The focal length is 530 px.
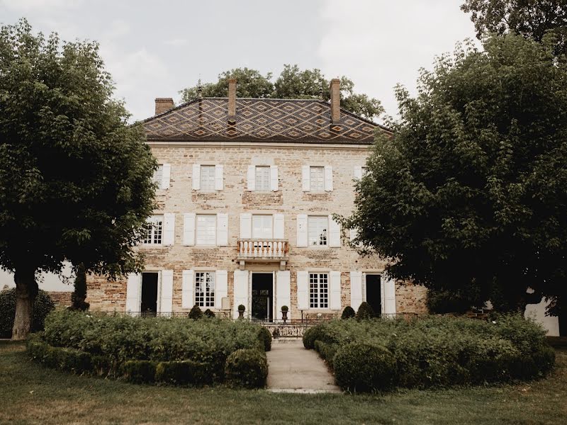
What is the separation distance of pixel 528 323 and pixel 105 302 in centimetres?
1733

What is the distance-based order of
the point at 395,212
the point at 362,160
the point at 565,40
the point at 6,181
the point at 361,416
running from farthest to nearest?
the point at 362,160, the point at 565,40, the point at 395,212, the point at 6,181, the point at 361,416

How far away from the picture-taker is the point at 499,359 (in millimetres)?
9345

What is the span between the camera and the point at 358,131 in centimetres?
2497

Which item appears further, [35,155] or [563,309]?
[563,309]

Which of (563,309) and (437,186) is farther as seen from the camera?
(563,309)

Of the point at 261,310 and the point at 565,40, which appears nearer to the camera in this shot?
the point at 565,40

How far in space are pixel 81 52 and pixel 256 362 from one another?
32.9 ft

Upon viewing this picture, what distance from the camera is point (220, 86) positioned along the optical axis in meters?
31.7

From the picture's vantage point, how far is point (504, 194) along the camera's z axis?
1265 cm

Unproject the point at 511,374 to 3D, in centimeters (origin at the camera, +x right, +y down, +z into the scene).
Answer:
(405, 288, 944)

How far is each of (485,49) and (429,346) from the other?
30.2 ft

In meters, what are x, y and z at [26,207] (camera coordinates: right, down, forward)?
(-6.24, -0.11, 12.67)

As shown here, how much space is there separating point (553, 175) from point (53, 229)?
40.1 ft

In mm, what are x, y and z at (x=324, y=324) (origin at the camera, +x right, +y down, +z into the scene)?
(1133, 3106, 14682)

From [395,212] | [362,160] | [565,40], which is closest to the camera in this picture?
[395,212]

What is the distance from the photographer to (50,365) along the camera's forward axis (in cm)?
990

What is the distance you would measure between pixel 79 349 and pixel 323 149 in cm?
1622

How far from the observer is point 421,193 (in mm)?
13213

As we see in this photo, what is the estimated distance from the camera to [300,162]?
24.0 m

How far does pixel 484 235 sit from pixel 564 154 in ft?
9.20

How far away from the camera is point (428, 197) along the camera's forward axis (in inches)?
518

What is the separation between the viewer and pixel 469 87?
13969 millimetres
